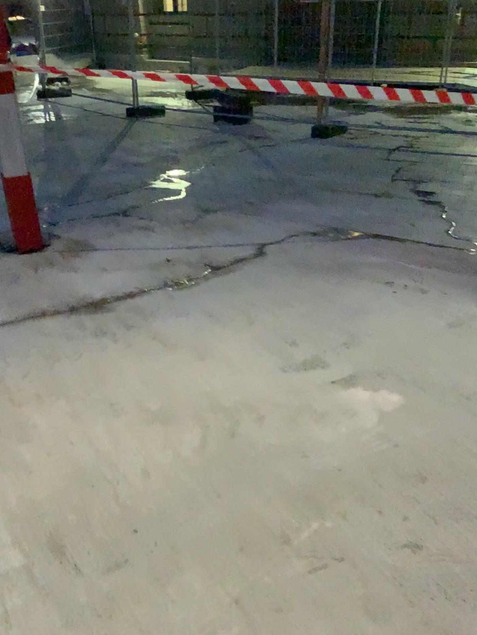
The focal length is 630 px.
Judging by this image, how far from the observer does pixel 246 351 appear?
3.09 meters

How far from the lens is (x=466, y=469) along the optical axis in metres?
2.23

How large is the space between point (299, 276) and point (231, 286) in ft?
1.49

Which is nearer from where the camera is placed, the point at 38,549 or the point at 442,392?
the point at 38,549

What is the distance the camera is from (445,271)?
409 centimetres

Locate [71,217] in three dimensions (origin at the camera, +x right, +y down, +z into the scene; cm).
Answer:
(-131, -78, 495)

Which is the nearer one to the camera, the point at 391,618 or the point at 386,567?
the point at 391,618

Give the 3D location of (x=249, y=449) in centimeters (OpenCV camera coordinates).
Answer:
(4, 50, 237)

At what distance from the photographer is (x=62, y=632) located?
1.63 meters

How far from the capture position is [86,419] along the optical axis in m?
2.54

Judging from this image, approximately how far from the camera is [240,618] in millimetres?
1671

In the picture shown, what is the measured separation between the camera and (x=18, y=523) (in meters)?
1.99

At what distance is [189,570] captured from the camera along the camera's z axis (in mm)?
1815

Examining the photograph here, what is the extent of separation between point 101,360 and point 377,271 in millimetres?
1959

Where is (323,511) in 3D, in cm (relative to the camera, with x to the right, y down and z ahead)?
(28, 63, 205)

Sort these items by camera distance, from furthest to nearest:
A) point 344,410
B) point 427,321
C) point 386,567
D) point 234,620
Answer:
1. point 427,321
2. point 344,410
3. point 386,567
4. point 234,620

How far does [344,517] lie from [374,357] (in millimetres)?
1130

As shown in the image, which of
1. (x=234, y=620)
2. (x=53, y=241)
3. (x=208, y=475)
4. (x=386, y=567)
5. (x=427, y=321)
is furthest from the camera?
(x=53, y=241)

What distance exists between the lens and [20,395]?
269 cm

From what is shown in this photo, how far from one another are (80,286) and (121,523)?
209 centimetres

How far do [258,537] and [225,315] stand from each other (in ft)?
5.54

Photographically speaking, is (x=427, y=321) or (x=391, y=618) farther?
(x=427, y=321)

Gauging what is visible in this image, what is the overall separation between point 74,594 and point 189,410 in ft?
3.24
